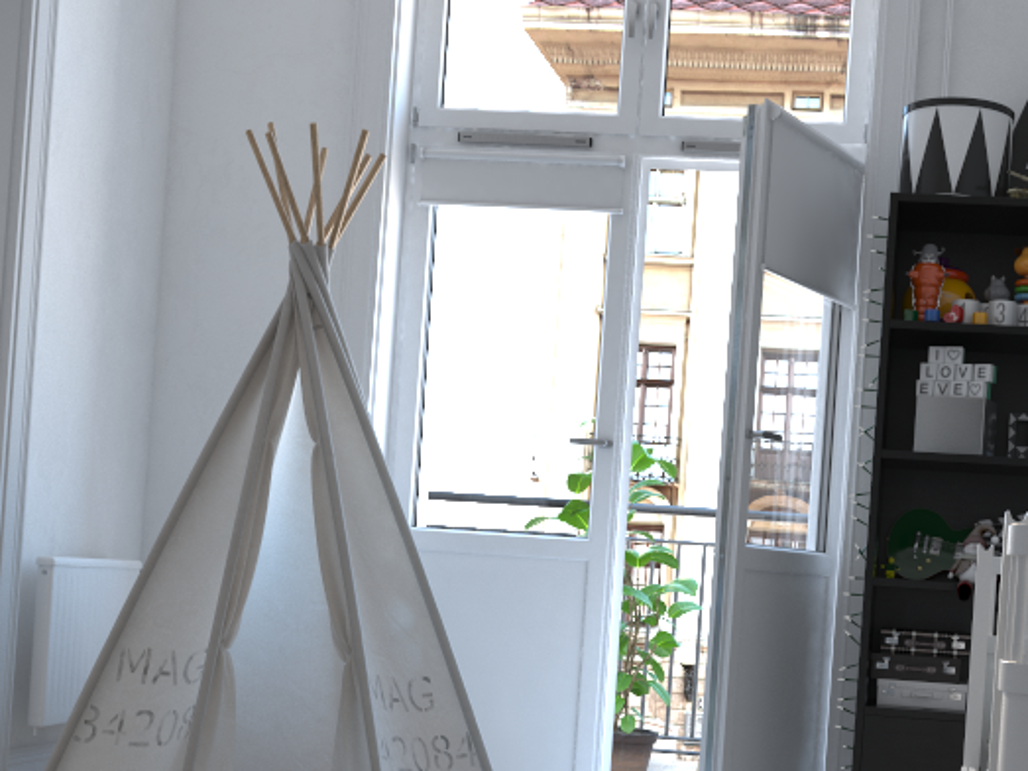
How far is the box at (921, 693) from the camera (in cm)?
426.5
